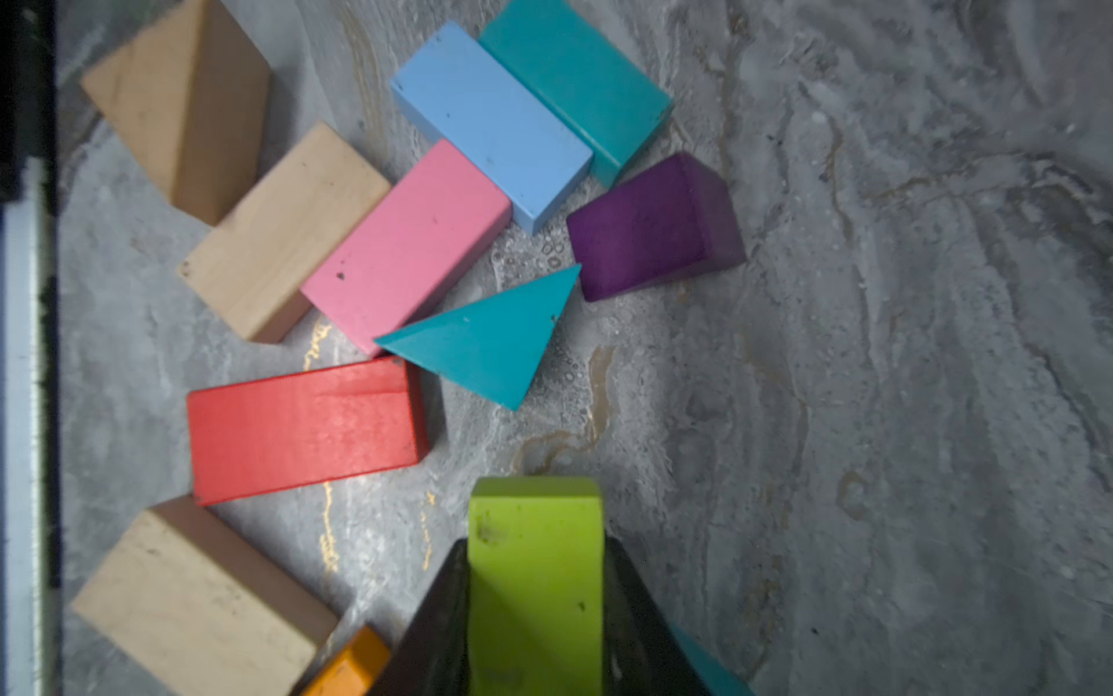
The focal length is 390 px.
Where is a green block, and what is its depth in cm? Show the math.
Position in the image: (535, 520)
Endpoints: (470, 586), (602, 586)
Size in pixels = 602 - 470 = 132 px
Actual size ≈ 2.7 cm
Distance from the camera = focal length · actual size / size in pixels = 390 · 2.7 / 132 = 8.0 cm
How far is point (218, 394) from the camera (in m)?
0.106
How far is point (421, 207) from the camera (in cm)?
11.4
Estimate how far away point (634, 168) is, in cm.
13.6
